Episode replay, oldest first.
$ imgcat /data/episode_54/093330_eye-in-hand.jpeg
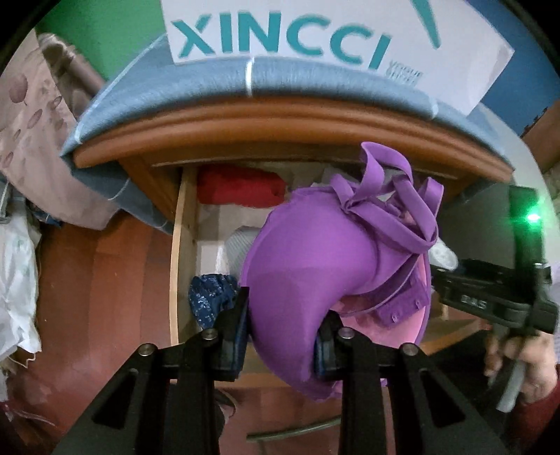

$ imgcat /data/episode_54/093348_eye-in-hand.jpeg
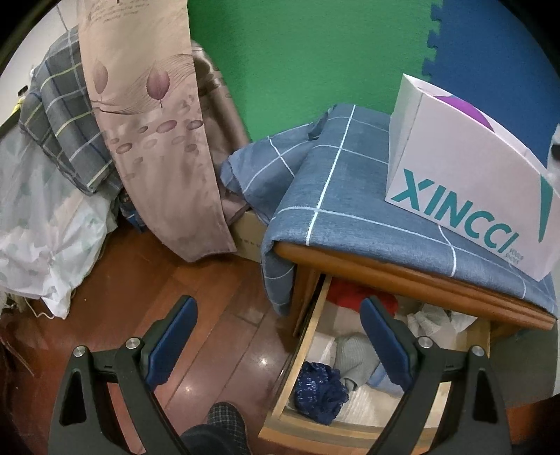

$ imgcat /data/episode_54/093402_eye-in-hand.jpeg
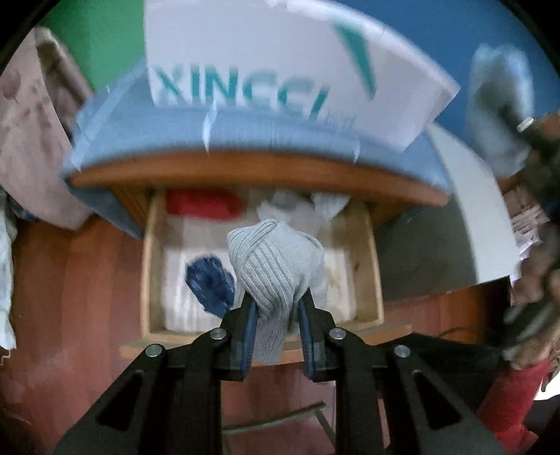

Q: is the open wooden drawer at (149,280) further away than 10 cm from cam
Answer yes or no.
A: Yes.
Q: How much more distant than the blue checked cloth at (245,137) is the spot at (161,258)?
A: I'd say 15.0 cm.
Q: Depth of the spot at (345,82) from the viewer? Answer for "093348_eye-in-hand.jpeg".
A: I'd estimate 39.5 cm.
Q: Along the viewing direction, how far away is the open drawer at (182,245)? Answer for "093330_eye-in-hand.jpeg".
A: Looks like 24.5 cm.
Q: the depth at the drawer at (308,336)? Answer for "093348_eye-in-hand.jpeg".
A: Around 26.7 cm.
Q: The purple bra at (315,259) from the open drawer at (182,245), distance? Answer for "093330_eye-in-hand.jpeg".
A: Somewhere around 20.1 cm.
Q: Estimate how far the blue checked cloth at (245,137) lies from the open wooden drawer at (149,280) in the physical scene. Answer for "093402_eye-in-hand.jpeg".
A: Approximately 22.0 cm.
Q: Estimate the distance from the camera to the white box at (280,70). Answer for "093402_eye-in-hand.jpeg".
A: Somewhere near 14.7 cm.
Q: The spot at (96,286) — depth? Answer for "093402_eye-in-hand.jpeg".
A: The depth is 48.0 cm.
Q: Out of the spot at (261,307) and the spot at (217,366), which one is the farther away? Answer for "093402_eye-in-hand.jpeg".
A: The spot at (261,307), it's more distant.
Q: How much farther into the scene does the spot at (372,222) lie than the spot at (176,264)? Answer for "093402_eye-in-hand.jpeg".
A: About 7.0 cm further away.
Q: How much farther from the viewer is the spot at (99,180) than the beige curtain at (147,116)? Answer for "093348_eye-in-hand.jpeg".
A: The spot at (99,180) is 10.5 cm farther back.
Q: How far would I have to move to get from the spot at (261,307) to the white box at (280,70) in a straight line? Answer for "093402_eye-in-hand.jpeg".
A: My estimate is 18.5 cm.
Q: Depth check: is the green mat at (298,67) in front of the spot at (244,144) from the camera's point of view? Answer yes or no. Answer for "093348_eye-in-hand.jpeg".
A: Yes.
